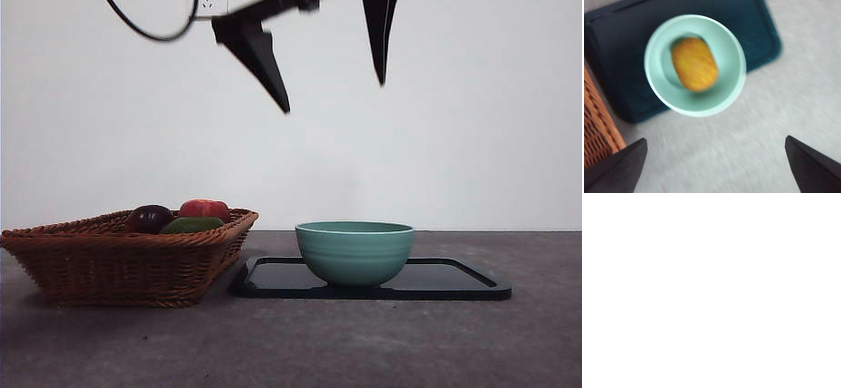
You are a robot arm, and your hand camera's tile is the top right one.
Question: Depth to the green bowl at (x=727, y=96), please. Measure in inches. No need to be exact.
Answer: Approximately 10 inches

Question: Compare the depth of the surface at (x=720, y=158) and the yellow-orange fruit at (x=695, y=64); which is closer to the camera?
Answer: The yellow-orange fruit at (x=695, y=64)

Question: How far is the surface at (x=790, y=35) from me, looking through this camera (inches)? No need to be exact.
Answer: Approximately 13 inches

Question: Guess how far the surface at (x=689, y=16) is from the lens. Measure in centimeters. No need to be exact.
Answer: Approximately 24 centimeters

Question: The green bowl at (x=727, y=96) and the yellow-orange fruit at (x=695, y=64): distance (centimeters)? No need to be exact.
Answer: Approximately 6 centimeters

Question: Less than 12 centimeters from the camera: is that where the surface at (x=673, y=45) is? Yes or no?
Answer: No

